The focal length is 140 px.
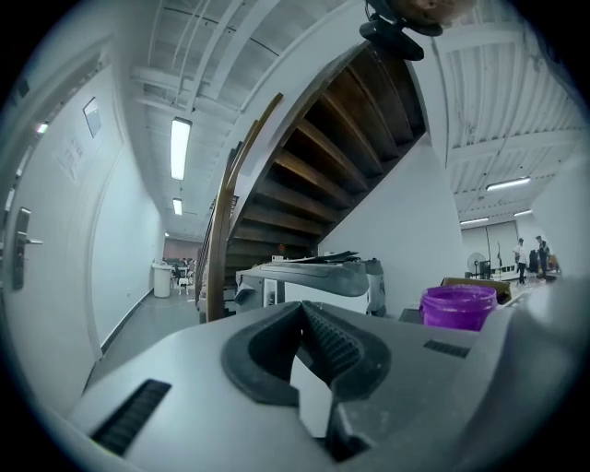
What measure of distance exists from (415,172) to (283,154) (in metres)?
1.377

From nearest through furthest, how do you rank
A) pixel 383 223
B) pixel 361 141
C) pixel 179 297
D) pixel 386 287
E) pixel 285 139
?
pixel 285 139, pixel 361 141, pixel 386 287, pixel 383 223, pixel 179 297

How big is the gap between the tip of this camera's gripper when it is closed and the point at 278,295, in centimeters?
45.8

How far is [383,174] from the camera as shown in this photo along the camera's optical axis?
4.551ft

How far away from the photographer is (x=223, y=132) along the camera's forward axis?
4.445 ft

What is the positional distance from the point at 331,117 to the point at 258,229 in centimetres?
121.9

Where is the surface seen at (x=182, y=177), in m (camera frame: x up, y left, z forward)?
(0.857, 1.728, 1.653)

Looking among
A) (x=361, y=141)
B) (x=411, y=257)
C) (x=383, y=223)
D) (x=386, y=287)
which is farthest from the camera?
(x=383, y=223)

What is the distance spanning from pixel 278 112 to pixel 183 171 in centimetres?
155.8

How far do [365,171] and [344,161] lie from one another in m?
0.416

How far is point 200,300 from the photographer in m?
1.307

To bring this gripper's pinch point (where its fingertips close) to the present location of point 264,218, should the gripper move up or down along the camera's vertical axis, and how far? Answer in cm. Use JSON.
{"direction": "up", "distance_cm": 20.9}

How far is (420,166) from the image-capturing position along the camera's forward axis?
1.105 metres

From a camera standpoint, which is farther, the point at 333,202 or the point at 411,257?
the point at 333,202

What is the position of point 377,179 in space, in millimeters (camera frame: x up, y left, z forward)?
(650, -942, 1444)

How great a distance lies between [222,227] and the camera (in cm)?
125.5

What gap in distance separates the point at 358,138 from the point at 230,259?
1.753m

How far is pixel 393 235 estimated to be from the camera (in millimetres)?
1281

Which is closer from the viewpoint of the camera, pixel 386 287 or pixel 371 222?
pixel 386 287

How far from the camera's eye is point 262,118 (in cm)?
94.8

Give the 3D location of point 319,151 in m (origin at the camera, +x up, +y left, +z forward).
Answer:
(0.643, -0.171, 0.980)

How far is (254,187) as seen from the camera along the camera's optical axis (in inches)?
38.97

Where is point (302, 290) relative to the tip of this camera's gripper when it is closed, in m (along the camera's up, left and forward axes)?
(-0.150, -0.012, 0.369)

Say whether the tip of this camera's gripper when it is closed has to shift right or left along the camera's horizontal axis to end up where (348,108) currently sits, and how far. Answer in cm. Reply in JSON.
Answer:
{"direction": "right", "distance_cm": 38.0}

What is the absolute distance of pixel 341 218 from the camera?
175.2cm

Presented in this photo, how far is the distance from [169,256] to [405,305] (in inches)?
240.06

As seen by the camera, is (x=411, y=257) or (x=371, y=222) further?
(x=371, y=222)
